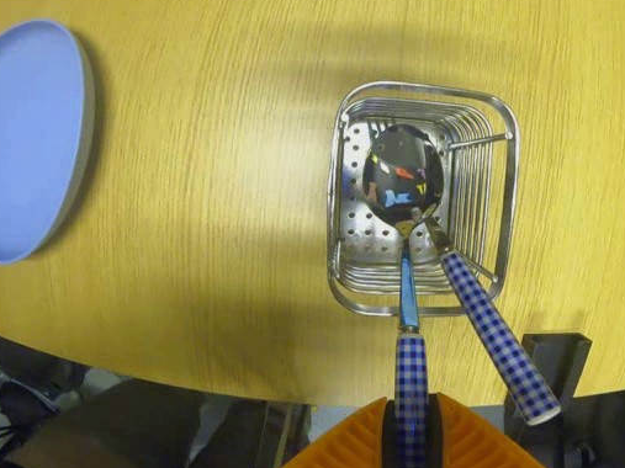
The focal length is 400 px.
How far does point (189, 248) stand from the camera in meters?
0.267

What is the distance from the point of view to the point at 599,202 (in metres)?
0.236

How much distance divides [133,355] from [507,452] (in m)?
0.280

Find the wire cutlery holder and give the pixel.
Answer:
[424,89]

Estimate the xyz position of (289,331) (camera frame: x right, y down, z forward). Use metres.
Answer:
(-0.018, 0.076, 0.270)

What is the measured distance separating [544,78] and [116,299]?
0.359 m

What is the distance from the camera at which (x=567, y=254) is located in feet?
0.799

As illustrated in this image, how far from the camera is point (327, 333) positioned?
0.268 meters

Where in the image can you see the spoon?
(402, 176)

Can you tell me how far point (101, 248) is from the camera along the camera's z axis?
0.273 metres

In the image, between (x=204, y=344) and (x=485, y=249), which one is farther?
(x=204, y=344)

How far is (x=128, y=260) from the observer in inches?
10.72

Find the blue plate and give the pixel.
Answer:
[14, 139]

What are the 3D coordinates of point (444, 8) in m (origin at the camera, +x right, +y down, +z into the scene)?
(0.079, -0.181, 0.227)

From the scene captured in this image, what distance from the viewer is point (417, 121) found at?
0.233m

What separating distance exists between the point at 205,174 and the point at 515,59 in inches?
8.97

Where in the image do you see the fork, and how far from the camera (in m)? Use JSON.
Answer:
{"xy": [498, 339], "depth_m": 0.133}

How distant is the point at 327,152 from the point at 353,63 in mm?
70

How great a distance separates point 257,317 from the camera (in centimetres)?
27.0
